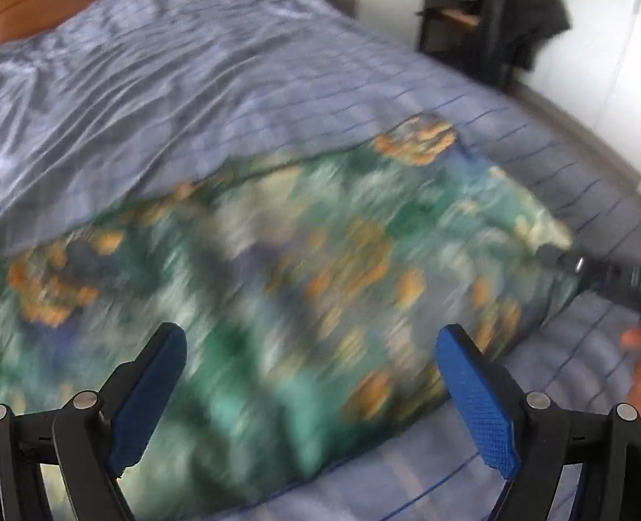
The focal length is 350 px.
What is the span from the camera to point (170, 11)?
3.138 ft

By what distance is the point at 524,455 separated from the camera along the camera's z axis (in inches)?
2.26

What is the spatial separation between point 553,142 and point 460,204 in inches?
15.20

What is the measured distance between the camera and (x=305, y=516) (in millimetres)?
186

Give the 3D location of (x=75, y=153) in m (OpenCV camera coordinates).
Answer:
(-0.382, -0.161, 0.431)

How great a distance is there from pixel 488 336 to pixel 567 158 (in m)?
0.464

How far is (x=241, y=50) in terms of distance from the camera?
73.2 cm

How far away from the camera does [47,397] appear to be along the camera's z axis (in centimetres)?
19.9

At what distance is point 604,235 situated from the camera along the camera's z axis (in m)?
0.383

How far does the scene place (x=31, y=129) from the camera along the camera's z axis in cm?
52.7

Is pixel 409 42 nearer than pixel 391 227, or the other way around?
pixel 391 227

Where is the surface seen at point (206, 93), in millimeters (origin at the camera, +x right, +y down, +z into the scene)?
(-213, -310, 577)

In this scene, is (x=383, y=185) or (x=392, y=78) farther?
(x=392, y=78)

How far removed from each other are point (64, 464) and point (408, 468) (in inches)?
8.45

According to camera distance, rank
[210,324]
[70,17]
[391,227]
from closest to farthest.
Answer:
[210,324], [391,227], [70,17]

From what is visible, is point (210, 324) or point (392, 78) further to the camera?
point (392, 78)

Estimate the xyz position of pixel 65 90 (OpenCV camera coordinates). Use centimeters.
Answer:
(-67.6, -43.7, 66.3)

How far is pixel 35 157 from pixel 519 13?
2280 millimetres

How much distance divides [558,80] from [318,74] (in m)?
2.161

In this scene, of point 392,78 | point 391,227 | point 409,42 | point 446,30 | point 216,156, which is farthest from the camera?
point 446,30

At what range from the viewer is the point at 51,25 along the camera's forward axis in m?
0.958

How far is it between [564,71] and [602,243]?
2.194m

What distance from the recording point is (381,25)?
5.203 ft
